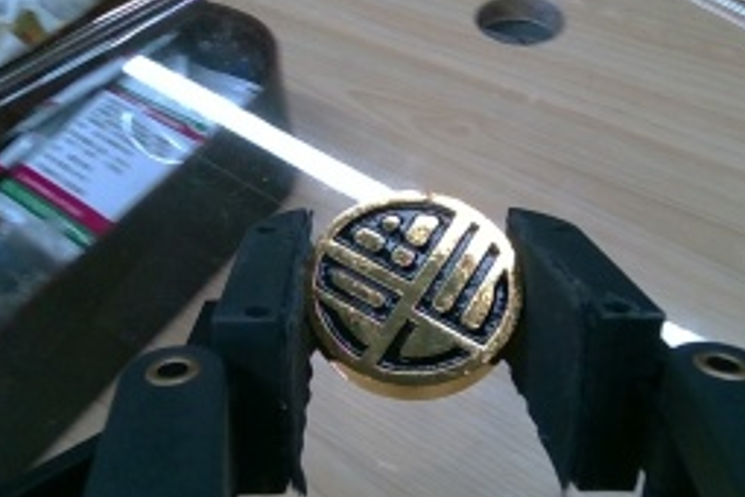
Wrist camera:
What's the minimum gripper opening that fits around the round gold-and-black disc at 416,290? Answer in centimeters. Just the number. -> 2.8
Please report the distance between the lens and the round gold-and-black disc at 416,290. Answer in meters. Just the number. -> 0.083
